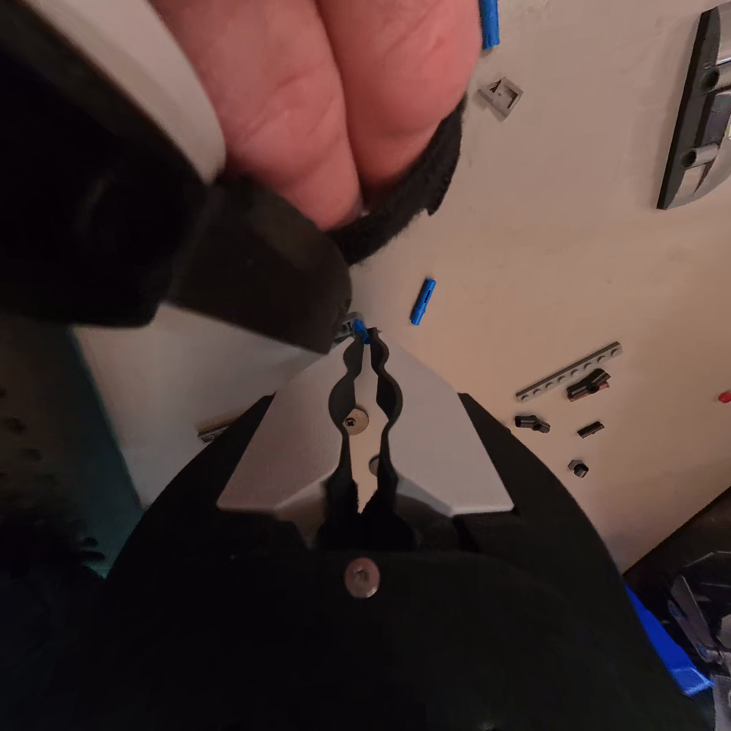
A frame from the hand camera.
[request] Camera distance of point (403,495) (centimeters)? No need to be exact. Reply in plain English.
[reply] About 7 cm.
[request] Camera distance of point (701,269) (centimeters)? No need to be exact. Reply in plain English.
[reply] About 16 cm.
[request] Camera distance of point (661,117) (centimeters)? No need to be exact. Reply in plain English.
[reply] About 12 cm.
